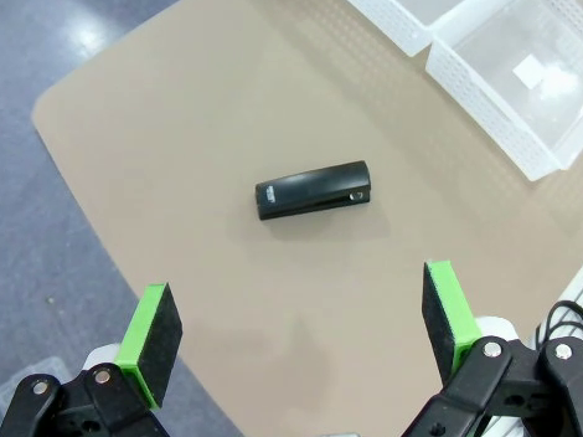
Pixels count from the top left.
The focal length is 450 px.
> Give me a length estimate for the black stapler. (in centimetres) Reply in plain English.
About 11.4 centimeters.
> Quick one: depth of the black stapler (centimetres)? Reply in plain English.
It's roughly 43.4 centimeters from the lens.
